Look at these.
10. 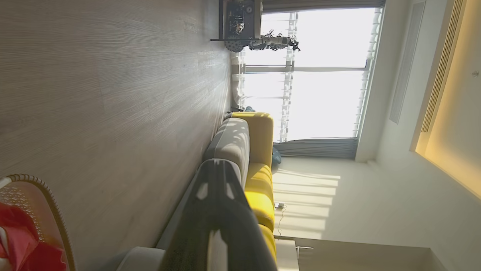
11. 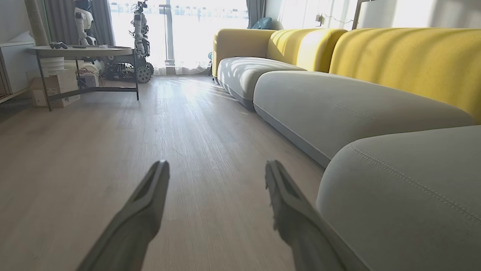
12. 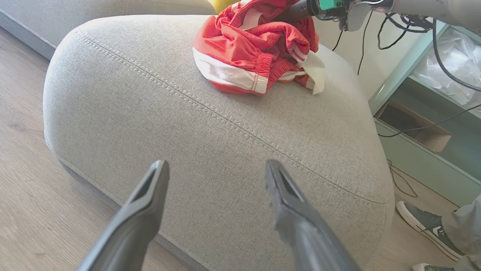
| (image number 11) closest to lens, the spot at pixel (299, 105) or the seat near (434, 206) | The seat near (434, 206) |
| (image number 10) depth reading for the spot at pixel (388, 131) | 390 centimeters |
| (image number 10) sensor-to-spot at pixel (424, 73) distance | 317 centimeters |
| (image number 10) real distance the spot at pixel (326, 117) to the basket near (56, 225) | 411 centimeters |
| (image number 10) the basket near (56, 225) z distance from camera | 40 centimeters |
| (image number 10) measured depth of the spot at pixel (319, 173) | 369 centimeters |
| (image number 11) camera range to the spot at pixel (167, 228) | 74 centimeters |
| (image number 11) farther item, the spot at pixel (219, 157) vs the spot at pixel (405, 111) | The spot at pixel (219, 157) |
